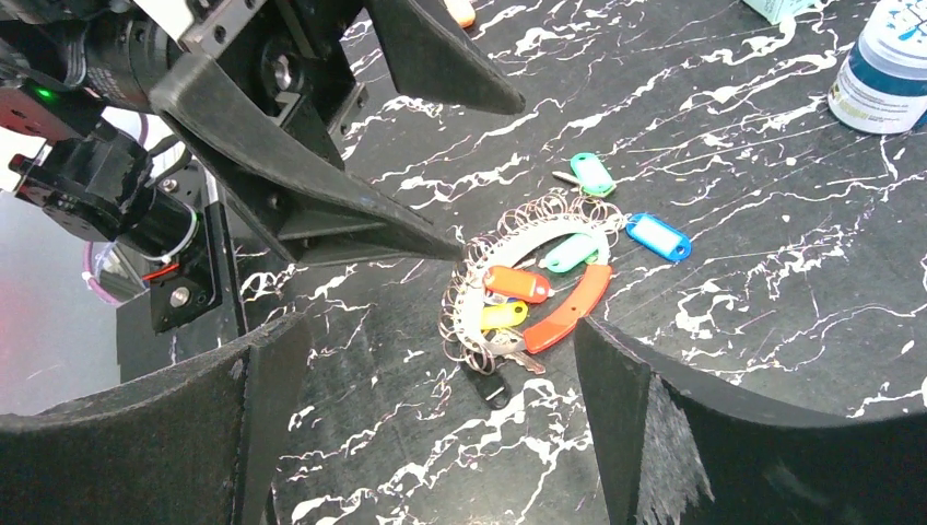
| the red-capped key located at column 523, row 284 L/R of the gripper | right |
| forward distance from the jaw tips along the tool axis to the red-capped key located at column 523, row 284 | 127 mm |
